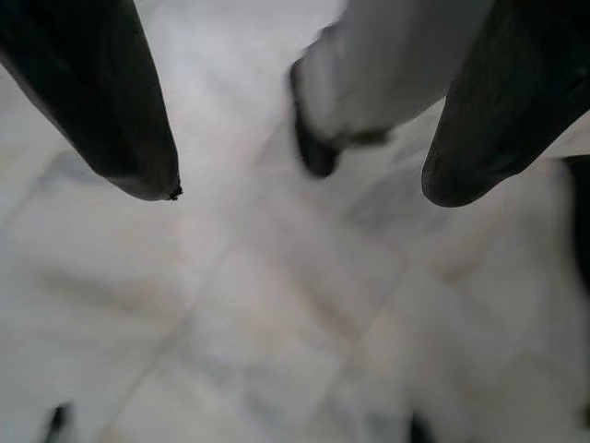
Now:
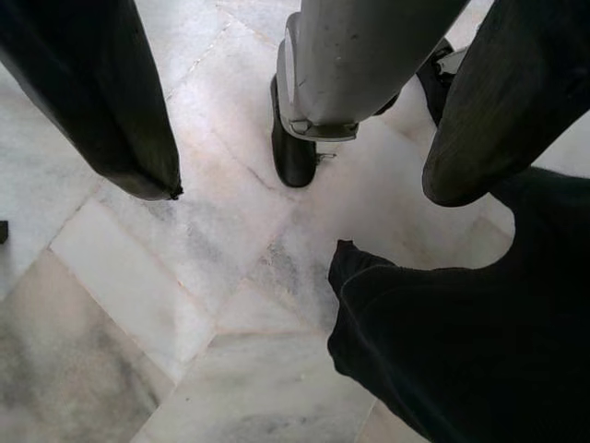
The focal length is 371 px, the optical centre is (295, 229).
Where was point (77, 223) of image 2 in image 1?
[126, 405]
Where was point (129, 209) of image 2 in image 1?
[175, 386]
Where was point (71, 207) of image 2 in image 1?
[119, 389]
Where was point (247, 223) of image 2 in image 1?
[289, 390]
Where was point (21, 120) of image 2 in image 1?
[65, 311]
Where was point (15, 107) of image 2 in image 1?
[58, 299]
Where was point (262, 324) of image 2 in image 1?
out of view
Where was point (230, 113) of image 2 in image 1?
[266, 287]
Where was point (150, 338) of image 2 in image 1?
out of view
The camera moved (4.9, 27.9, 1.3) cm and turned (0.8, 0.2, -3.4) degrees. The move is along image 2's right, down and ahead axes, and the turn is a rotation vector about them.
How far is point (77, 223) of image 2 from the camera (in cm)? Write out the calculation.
Match in image 1: (126, 405)
Lens distortion: small
Corrected for the turn = (126, 405) rotated by (-0.8, -0.2, 3.4) degrees = (113, 401)
Shift in y = 401 - 223 = 178 px
Pixels from centre = 401 - 229 = 172 px
Depth = (focal length × move down - pixels from centre × move ahead) / shift = (371 × 27.9 - 172 × 1.3) / 178 = (10350.9 - 223.6) / 178 = 10127.3 / 178 = 56.9 cm
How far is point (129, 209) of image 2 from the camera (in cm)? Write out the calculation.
Match in image 1: (175, 386)
Lens distortion: small
Corrected for the turn = (175, 386) rotated by (-0.8, -0.2, 3.4) degrees = (164, 385)
Shift in y = 385 - 209 = 176 px
Pixels from centre = 385 - 229 = 156 px
Depth = (focal length × move down - pixels from centre × move ahead) / shift = (371 × 27.9 - 156 × 1.3) / 176 = (10350.9 - 202.8) / 176 = 10148.1 / 176 = 57.7 cm
